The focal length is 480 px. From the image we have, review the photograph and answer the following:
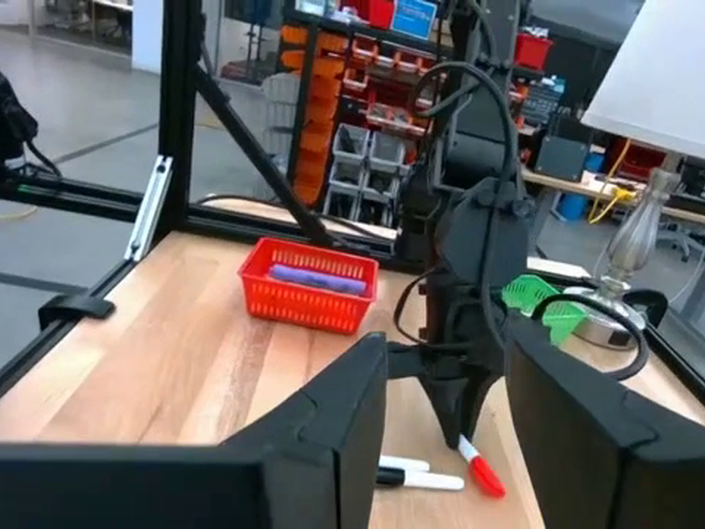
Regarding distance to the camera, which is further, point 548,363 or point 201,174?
point 201,174

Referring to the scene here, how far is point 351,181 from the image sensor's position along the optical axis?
252.0 cm

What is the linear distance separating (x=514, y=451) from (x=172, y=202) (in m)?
0.55

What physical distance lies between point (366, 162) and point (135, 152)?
1.99 metres

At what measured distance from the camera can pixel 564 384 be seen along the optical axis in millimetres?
74

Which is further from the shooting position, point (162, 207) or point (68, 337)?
point (162, 207)

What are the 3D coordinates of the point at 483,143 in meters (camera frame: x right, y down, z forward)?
(0.113, -0.104, 0.398)

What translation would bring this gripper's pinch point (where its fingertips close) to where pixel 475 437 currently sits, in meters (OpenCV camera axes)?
(0.095, 0.143, 0.327)

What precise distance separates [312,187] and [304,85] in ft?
1.74

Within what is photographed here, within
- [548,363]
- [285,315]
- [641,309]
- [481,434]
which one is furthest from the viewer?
[641,309]

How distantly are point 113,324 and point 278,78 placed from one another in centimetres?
237.0

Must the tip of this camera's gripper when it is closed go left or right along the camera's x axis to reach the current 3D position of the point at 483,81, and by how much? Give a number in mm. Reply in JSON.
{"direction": "right", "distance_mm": 95}

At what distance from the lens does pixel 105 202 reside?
2.338ft

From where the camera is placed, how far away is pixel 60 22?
520.5cm

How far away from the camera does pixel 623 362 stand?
0.61 metres

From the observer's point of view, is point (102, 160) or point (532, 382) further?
point (102, 160)

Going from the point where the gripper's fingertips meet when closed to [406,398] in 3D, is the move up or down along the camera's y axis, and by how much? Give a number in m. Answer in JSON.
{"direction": "down", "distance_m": 0.115}

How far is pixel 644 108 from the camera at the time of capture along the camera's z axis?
527 millimetres

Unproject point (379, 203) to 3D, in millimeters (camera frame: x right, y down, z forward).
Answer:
(150, -323, 2521)

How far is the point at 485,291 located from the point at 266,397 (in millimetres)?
225

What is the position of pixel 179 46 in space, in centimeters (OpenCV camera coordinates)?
(-21.2, -27.0, 60.7)

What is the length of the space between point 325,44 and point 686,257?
143.56 inches

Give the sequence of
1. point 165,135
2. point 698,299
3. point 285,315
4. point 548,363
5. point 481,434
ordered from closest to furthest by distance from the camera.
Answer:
point 548,363
point 481,434
point 285,315
point 165,135
point 698,299

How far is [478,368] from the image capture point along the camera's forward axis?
16.09 inches

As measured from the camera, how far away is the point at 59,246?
2.27 m

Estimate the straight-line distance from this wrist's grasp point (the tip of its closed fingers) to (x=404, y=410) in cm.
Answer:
36.7

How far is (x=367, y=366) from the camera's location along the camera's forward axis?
0.08m
